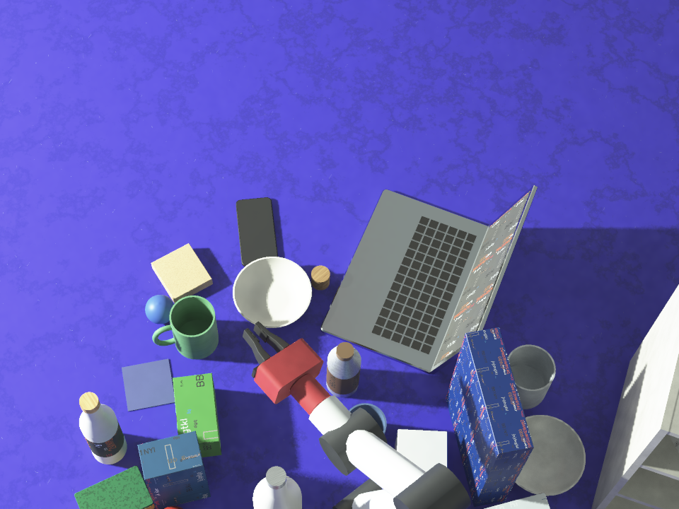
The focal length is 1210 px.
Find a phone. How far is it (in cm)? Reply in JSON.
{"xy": [256, 229], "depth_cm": 228.7}
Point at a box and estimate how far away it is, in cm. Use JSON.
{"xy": [182, 273], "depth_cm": 222.4}
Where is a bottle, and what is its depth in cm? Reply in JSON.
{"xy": [343, 370], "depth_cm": 204.6}
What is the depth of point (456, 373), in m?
2.014
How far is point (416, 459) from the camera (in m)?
2.007
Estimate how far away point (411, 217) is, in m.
2.304
